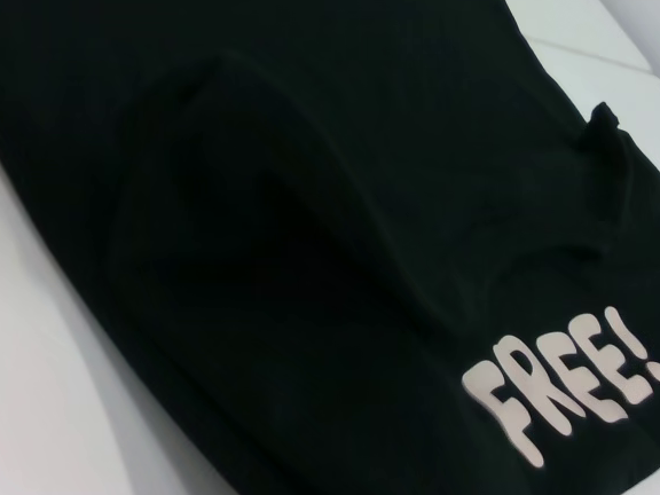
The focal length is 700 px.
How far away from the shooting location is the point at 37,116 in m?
0.26

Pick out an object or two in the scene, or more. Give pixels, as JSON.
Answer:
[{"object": "shirt", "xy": [303, 193]}]

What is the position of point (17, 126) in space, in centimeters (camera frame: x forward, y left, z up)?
(25.3, 11.3, 4.4)

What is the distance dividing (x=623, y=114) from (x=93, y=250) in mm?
619

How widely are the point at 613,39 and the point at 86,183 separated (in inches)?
30.84

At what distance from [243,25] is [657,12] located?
722 millimetres

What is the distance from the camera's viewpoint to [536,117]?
49.5cm

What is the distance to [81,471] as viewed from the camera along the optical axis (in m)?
0.20

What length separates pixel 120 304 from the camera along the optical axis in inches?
9.32

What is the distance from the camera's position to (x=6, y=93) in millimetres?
258

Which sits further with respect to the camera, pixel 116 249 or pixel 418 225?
pixel 418 225

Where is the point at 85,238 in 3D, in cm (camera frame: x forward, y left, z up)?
(24.3, 8.5, 0.3)

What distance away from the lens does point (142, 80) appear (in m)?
0.30

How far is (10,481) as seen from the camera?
184 millimetres

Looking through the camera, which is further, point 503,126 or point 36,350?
point 503,126

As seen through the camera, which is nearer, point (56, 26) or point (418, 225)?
point (56, 26)

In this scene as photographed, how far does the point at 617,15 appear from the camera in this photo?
93.7cm

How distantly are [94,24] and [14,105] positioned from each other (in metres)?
0.07
